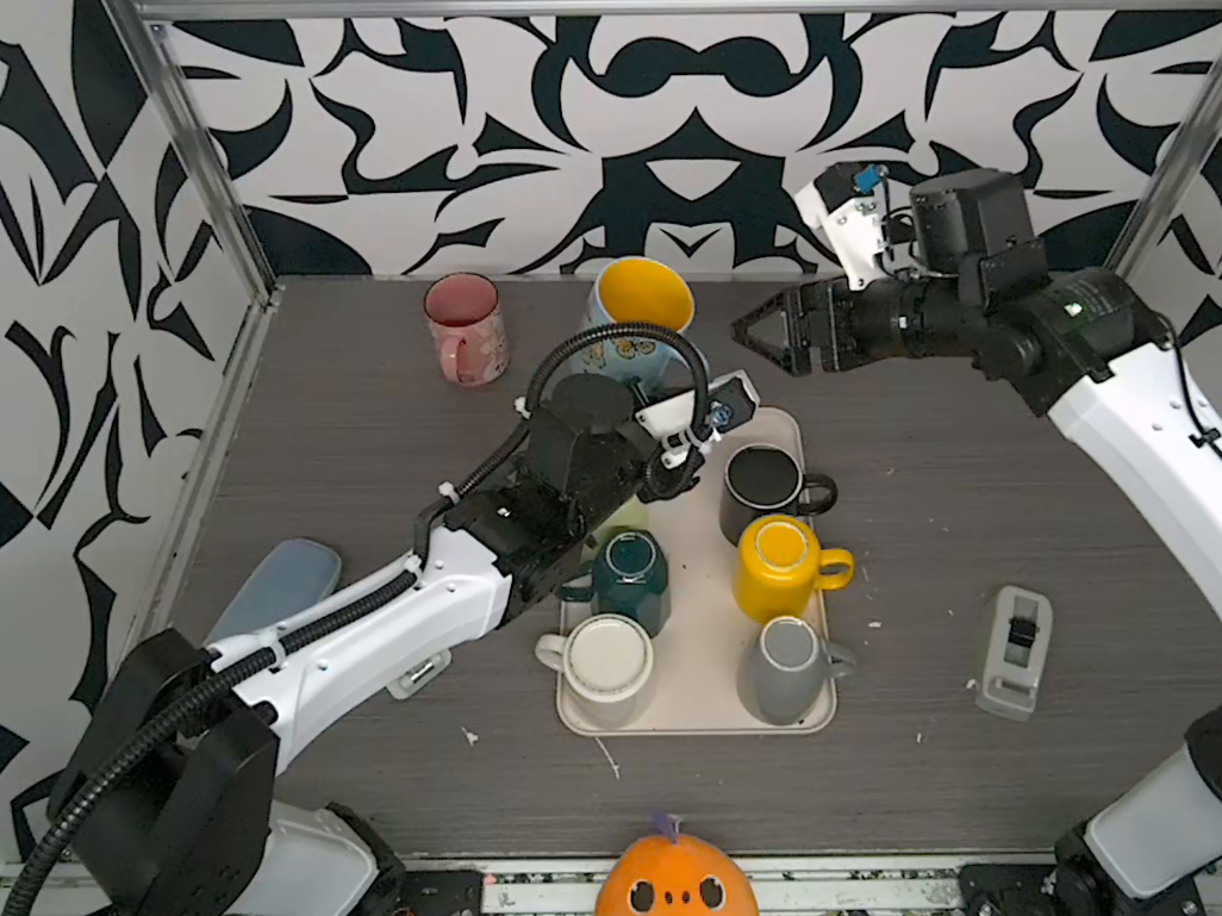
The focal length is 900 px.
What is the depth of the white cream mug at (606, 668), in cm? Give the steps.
Edges: (564, 696), (649, 639)
Real size ~ 8.9 cm
Size in the image = sqrt((649 - 564)**2 + (696 - 639)**2) = 102 px
Distance = focal length * real size / size in the image = 900 * 8.9 / 102 = 78.5 cm
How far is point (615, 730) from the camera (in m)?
0.843
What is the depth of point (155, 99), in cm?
102.9
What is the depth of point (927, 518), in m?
1.006
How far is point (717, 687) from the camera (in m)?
0.881
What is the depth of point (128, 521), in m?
0.974
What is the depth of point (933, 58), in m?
1.038
